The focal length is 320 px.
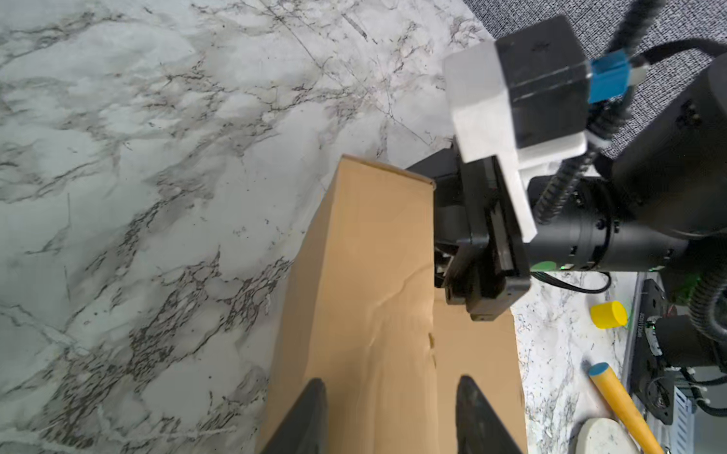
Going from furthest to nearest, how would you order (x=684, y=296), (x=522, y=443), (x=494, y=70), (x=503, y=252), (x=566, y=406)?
(x=566, y=406) > (x=522, y=443) > (x=684, y=296) > (x=503, y=252) > (x=494, y=70)

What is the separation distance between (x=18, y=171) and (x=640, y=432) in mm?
602

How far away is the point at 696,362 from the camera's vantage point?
0.397m

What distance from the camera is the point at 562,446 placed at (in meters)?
0.330

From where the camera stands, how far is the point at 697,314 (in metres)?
0.170

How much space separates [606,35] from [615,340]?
481mm

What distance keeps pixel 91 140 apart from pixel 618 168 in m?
0.351

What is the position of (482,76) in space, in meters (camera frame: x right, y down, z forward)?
(0.040, -0.047, 0.103)

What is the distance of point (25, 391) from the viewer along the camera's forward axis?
0.200m

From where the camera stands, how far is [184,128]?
0.285m

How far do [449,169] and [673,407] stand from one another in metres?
0.510

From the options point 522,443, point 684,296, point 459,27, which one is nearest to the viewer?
point 684,296

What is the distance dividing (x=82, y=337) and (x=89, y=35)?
8.93 inches

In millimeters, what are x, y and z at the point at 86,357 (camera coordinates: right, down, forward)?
(-166, 73, 214)

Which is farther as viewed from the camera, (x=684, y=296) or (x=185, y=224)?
(x=185, y=224)

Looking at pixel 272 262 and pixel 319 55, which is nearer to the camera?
pixel 272 262

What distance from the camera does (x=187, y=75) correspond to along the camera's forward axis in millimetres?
303

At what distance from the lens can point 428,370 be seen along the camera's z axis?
0.415 feet

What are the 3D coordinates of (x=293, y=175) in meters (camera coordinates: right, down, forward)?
(-0.064, -0.046, 0.312)

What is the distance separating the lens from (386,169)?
15.8cm

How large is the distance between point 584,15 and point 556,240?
1.900 ft

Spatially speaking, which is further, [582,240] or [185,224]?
[185,224]

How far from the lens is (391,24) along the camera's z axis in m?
0.458
